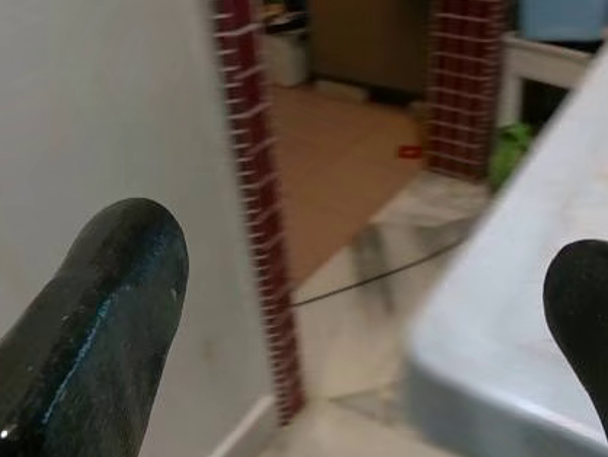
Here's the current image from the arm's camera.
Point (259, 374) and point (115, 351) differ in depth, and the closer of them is point (115, 351).
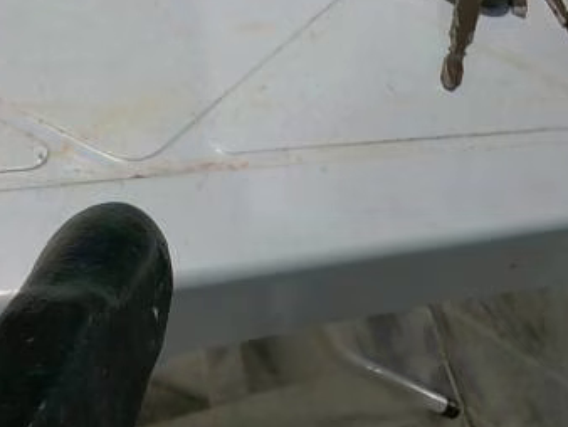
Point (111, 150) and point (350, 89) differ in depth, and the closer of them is point (111, 150).
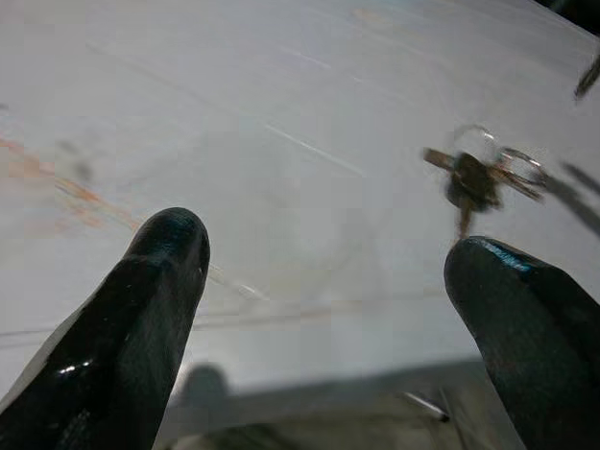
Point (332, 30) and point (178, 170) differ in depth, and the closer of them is point (178, 170).
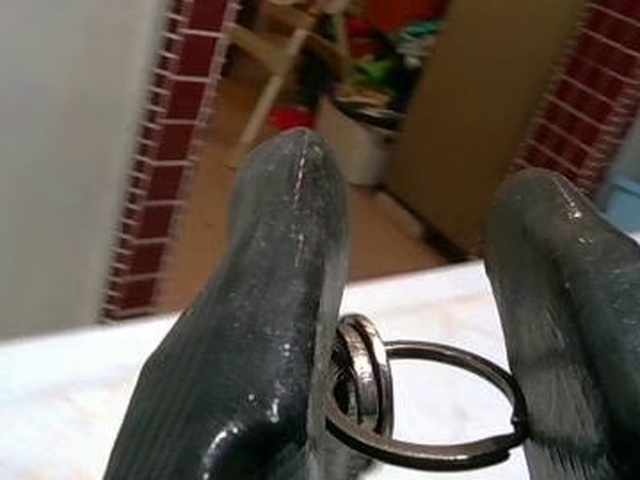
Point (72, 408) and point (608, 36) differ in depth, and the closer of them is point (72, 408).
